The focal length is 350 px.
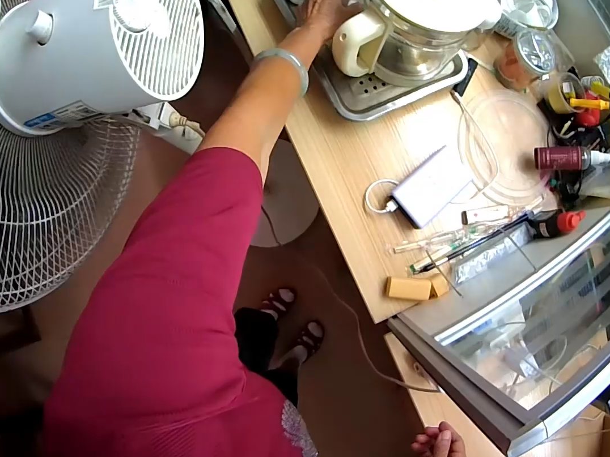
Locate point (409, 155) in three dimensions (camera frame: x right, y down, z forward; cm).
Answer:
(16.0, -11.0, 50.6)

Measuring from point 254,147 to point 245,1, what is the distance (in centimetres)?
41.9

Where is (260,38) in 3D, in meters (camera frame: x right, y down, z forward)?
(-0.077, -0.309, 0.506)

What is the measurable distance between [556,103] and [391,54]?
0.33m

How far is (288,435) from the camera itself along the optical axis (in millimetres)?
242

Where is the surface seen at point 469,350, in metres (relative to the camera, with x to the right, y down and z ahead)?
(0.234, 0.184, 0.445)

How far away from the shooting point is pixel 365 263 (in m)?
0.50

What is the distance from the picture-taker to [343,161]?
1.666 feet

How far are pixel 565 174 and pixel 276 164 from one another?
3.038ft

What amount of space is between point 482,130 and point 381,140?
7.02 inches

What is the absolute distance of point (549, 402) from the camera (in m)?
0.16

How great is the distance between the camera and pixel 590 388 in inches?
16.74

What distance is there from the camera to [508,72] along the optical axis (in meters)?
0.49

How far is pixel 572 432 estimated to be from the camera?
502 mm

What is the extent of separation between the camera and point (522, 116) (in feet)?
1.66

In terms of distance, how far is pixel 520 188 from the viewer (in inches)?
19.80

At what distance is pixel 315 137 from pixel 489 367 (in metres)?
0.51

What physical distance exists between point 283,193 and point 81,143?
925 mm
